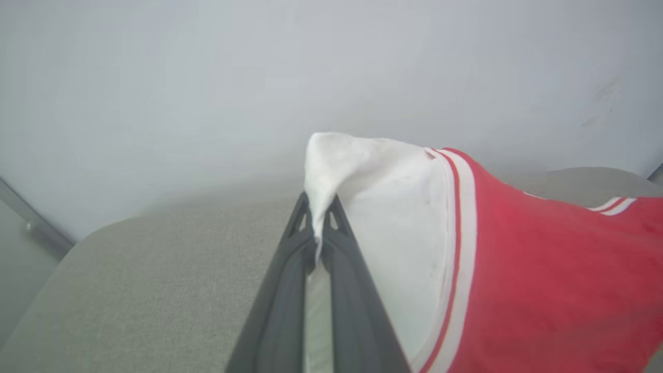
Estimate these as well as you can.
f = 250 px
nearer item, the surface at (188, 229) vs the surface at (581, 85): The surface at (188, 229)
depth to the surface at (139, 181): 55.1cm
the surface at (72, 146) depth value: 47.8cm
range to the surface at (246, 67): 43.8cm
the surface at (100, 165) distance from lens: 51.3cm
the surface at (421, 45) camera range: 45.6cm
